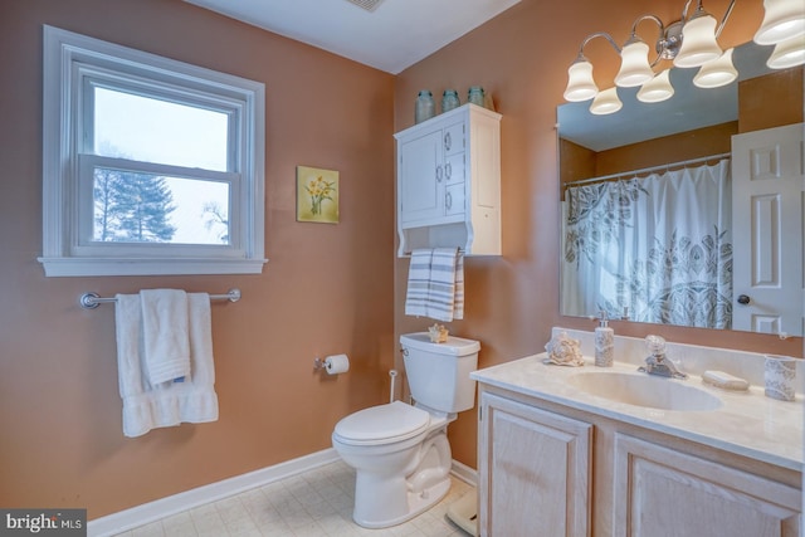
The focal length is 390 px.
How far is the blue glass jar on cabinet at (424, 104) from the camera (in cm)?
217.3
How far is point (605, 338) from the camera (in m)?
1.493
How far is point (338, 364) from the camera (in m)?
2.309
